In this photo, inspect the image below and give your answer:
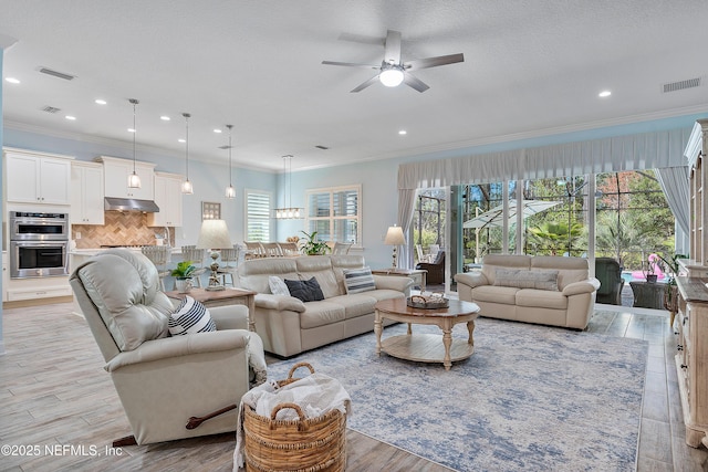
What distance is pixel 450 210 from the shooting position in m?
7.49

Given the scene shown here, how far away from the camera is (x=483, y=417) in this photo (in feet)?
8.23

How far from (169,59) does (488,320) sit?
16.3ft

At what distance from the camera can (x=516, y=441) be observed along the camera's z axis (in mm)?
2223

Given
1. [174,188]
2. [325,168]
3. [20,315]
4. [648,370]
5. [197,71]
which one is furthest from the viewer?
[325,168]

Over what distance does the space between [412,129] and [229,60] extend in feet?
11.1

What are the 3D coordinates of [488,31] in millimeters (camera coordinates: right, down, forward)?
(1152, -1753, 3279)

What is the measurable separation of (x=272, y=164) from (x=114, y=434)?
310 inches

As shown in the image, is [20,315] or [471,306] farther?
[20,315]

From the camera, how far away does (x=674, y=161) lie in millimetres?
5215

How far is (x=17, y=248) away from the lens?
19.6 feet

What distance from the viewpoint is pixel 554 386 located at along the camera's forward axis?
3025 mm

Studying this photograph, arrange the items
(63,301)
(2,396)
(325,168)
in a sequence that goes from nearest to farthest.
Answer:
(2,396)
(63,301)
(325,168)

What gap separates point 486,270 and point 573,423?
3656mm

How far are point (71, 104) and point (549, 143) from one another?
282 inches

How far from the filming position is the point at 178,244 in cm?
834

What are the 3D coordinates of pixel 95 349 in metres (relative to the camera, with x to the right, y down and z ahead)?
(-2.65, 1.17, 3.93)

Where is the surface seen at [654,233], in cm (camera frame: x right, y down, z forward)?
(439, -3, 560)

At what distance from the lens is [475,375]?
10.6 feet

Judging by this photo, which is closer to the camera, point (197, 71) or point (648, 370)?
point (648, 370)

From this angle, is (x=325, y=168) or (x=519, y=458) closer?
(x=519, y=458)

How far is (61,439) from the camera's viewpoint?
7.31 ft

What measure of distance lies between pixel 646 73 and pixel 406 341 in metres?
3.80
